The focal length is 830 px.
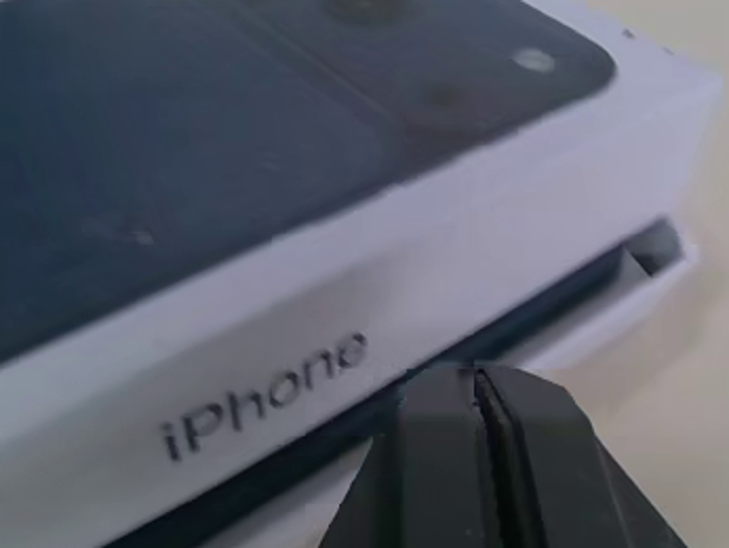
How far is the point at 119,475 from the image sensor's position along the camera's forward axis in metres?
0.09

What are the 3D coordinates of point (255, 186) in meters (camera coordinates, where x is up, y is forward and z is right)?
(0.011, 0.112, -0.014)

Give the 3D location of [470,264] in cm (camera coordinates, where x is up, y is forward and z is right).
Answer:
(0.1, 11.0, 1.4)

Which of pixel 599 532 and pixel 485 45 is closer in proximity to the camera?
pixel 599 532

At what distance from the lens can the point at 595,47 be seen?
0.13 meters

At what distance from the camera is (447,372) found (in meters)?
0.09

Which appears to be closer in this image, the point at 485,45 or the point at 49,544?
the point at 49,544

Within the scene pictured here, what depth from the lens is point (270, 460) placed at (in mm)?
106

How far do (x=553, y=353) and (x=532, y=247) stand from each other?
0.02m

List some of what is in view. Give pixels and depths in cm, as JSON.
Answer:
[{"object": "white box", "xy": [285, 521], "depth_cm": 10.4}]

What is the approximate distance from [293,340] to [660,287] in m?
0.07

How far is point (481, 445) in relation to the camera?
0.246 ft

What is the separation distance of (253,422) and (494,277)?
3.7cm

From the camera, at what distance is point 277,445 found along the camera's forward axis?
107mm

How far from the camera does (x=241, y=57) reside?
0.397ft

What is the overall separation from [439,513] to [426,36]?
85 mm

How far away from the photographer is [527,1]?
146 millimetres

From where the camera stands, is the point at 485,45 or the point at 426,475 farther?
the point at 485,45
